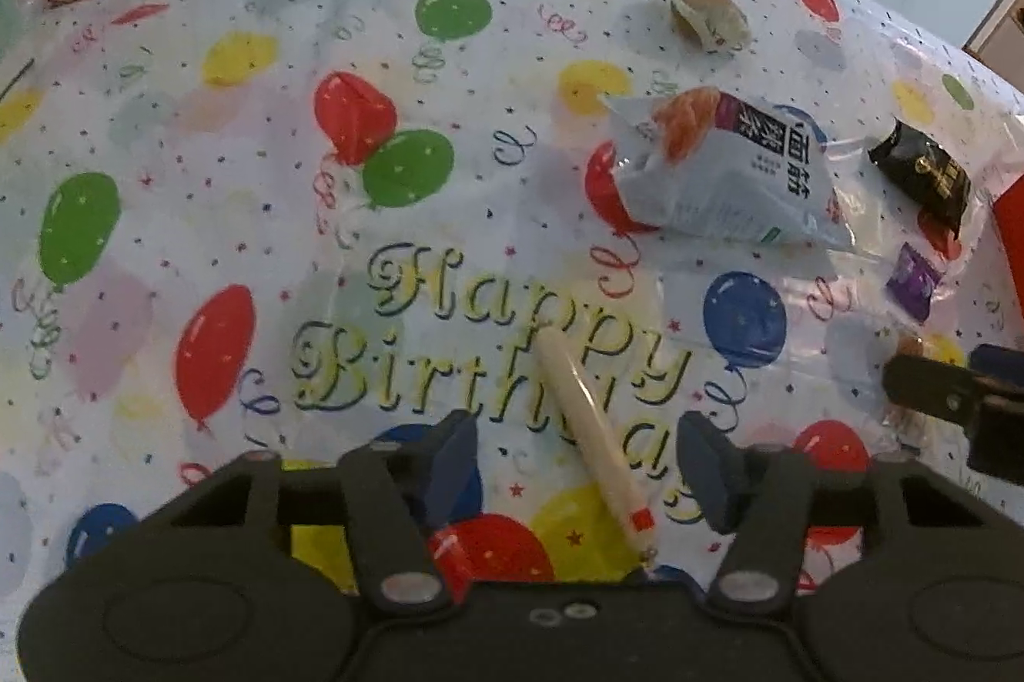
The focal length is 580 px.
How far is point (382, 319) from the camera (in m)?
0.188
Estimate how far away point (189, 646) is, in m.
0.041
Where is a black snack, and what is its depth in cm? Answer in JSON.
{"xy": [908, 155], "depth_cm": 29.0}
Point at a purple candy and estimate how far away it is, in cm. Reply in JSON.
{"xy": [912, 283], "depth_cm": 26.2}
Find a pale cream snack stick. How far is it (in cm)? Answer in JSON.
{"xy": [600, 450], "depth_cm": 17.8}
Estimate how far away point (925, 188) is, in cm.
28.8
